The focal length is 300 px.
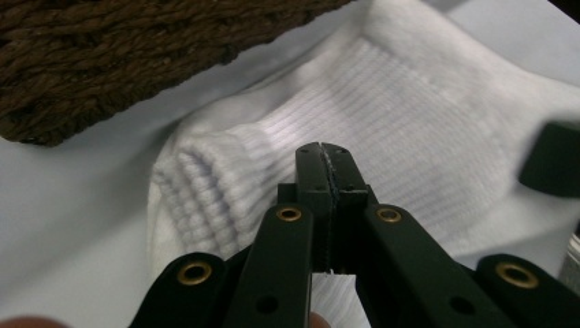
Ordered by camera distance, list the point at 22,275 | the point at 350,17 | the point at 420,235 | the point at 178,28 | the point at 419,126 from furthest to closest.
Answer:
the point at 350,17 → the point at 419,126 → the point at 178,28 → the point at 22,275 → the point at 420,235

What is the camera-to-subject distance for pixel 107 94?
0.103 metres

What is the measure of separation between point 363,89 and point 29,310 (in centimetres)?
14.0

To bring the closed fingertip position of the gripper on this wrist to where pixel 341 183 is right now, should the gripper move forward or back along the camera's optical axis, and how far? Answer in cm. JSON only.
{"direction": "back", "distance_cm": 3.0}

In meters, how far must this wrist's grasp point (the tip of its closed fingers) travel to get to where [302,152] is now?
0.014

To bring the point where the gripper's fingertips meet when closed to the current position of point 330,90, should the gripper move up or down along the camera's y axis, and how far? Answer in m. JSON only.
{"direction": "up", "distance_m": 0.035}

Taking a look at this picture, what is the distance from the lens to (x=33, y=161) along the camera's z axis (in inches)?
3.89

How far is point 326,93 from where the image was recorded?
13.2 cm

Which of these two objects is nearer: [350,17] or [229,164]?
[229,164]

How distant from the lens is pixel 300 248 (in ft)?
0.199

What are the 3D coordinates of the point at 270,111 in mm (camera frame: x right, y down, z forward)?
(-8, -22, 123)

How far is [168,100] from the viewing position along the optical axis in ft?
0.402

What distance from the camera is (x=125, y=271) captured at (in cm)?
9.2

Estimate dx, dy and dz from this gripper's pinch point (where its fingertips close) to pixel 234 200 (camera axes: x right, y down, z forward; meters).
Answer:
(-0.026, 0.009, -0.023)

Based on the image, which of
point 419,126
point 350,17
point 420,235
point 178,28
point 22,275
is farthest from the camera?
point 350,17

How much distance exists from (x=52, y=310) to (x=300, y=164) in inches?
3.22

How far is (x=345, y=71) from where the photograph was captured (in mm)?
140

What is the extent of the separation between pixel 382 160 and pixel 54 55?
114 millimetres

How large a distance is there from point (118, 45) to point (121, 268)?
70mm

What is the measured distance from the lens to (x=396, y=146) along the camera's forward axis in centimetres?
12.6

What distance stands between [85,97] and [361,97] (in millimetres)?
107

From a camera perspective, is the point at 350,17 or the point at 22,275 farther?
the point at 350,17

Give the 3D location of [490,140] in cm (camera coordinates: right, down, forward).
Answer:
(9.5, -1.1, 14.0)

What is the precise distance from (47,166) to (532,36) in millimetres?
321

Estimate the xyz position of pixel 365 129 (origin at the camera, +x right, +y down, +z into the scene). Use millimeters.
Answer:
(33, -15, 127)

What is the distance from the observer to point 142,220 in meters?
0.097
